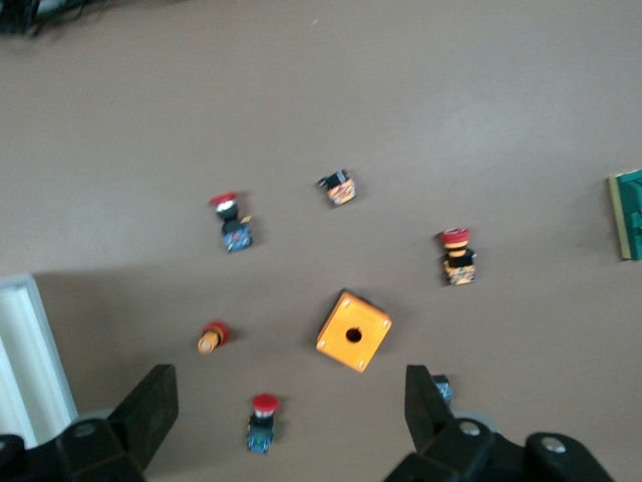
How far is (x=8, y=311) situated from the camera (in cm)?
53.6

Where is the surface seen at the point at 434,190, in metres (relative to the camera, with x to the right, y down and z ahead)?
(0.157, -0.078, 0.549)

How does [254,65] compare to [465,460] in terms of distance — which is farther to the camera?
[254,65]

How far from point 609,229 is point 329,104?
1.431 feet

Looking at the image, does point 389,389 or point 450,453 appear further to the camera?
point 389,389

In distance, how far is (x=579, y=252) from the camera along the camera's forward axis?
0.556 meters

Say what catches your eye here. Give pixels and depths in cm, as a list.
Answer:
- red-capped push button (260, 423): 57.0 cm

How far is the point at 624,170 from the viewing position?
1.775 feet

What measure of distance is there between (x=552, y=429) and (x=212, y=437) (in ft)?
1.719

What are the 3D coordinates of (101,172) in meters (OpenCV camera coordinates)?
(-0.318, -0.105, 0.553)

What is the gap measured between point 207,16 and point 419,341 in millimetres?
548

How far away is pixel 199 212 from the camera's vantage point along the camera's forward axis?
55.8 cm

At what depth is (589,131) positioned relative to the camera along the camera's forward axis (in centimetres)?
53.5

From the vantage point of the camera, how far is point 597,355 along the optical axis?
57.4 centimetres

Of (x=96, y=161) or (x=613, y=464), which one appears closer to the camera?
(x=96, y=161)

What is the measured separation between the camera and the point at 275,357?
1.912 ft

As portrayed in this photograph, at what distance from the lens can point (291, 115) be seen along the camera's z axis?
0.539 meters

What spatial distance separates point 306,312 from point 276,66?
1.145ft
